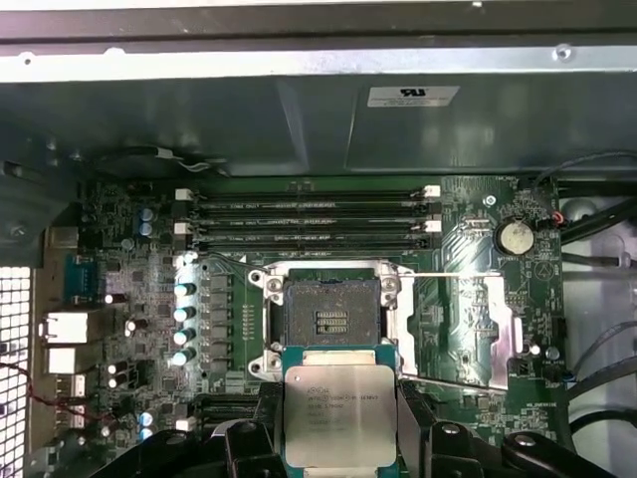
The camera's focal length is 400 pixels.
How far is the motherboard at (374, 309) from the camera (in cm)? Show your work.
True size: about 28.0 cm
Edge pixels: (112, 318), (562, 303)
Size in the image = sqrt((562 - 112)^2 + (318 - 303)^2) = 450 px
Distance = focal length * true size / size in the image = 400 * 28.0 / 450 = 24.9 cm
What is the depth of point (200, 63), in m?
0.10
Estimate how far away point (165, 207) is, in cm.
25.1
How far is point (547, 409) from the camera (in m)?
0.24
